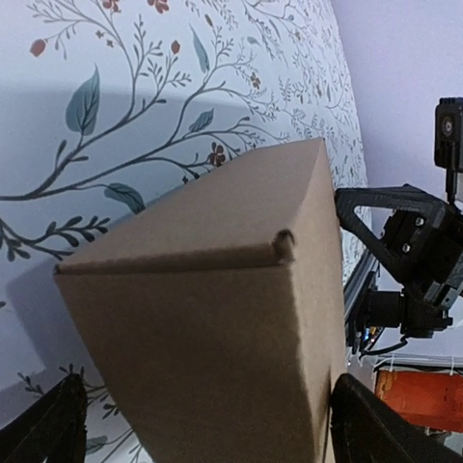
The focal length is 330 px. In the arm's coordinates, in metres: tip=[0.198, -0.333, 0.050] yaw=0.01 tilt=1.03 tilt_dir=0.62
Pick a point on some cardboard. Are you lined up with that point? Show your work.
Cardboard: pixel (205, 304)
Where the gripper would land, going straight down: (209, 396)
Offset right in the image ≈ -0.025 m
Offset up in the image ≈ 0.034 m
Image right, in the arm's axes = (cos(yaw), sin(yaw)) = (cos(0.01), sin(0.01)) = (1.000, 0.010)
Image up, in the arm's axes = (-sin(yaw), cos(yaw)) = (-0.010, 1.000)
Move = offset right * image right + offset up * image up = -0.025 * (1.000, 0.010) + 0.034 * (-0.010, 1.000) = (-0.025, 0.034) m
Target = tip + move = (0.198, -0.333) + (-0.025, 0.034) = (0.173, -0.299) m
Distance to move = sqrt((-0.025)^2 + 0.034^2) = 0.042 m
Lined up (within 0.02 m)? 0.042 >= 0.02, so no
